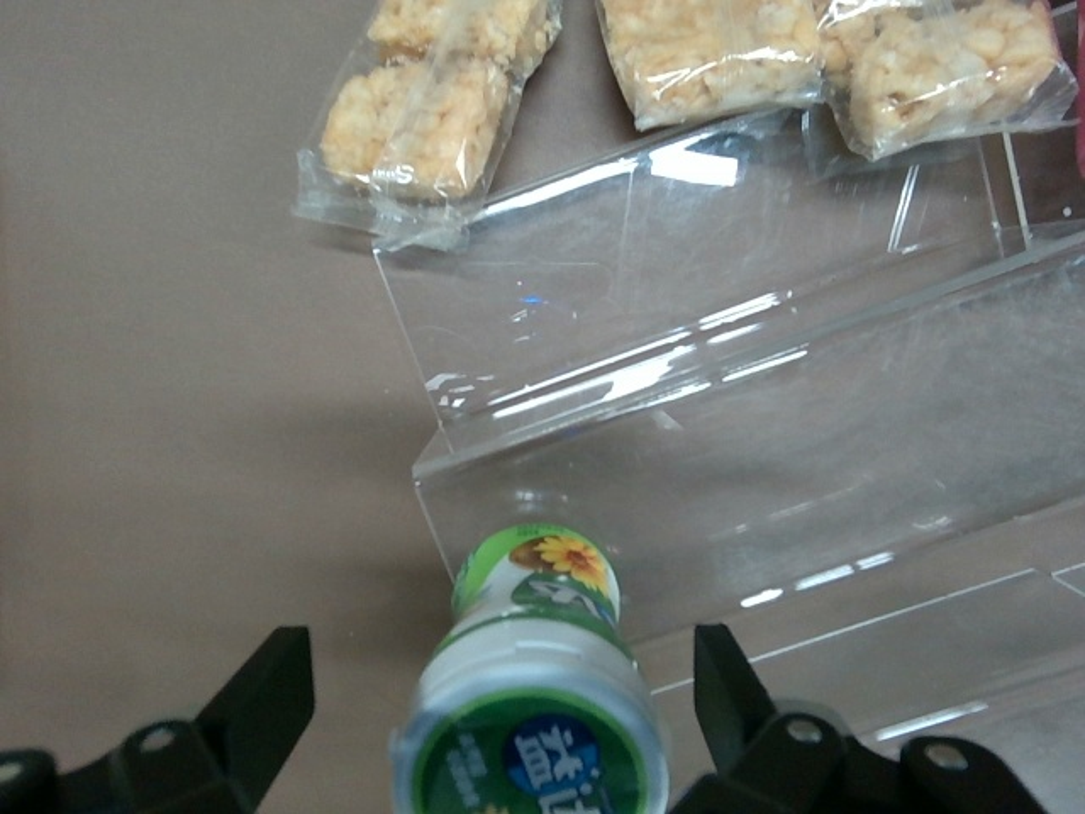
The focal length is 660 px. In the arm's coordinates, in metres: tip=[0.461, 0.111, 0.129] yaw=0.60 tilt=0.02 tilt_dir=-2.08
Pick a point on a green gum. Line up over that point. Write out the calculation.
Green gum: at (528, 730)
Where the gripper would land: (509, 632)
Error right in the picture ≈ 0.006 m
Error up in the picture ≈ -0.002 m
Picture right, in the arm's axes = (cos(yaw), sin(yaw)) = (cos(0.60), sin(0.60)) = (0.825, 0.565)
Picture up, in the arm's axes = (-sin(yaw), cos(yaw)) = (-0.565, 0.825)
Move = error right * picture right + error up * picture up = 0.006 * (0.825, 0.565) + (-0.002) * (-0.565, 0.825) = (0.006, 0.002) m
Target = tip + move = (0.461, 0.111) + (0.006, 0.002) = (0.467, 0.113) m
Distance to move = sqrt(0.006^2 + 0.002^2) = 0.006 m
Lined up already (within 0.02 m)? 0.006 < 0.02, so yes
